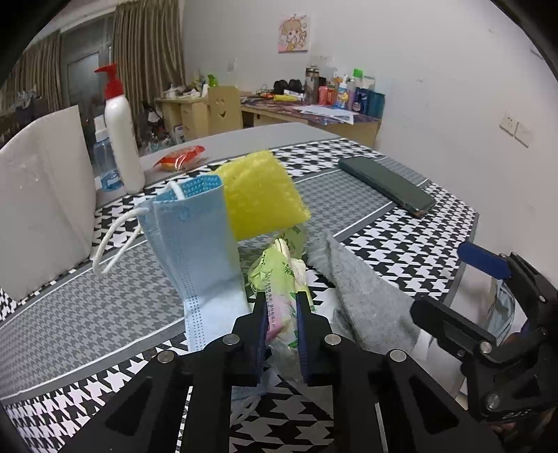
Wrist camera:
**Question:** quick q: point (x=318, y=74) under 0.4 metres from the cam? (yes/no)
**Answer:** no

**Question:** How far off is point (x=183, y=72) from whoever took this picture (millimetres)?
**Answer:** The camera is 2335 millimetres from point (x=183, y=72).

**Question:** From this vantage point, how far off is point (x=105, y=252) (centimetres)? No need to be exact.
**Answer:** Close to 17 centimetres.

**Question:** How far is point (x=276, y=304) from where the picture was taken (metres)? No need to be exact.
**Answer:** Somewhere near 0.10 metres.

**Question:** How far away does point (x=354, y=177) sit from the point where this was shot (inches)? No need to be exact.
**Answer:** Roughly 12 inches.

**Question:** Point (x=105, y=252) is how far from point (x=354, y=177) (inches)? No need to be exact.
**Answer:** I'd say 14 inches.

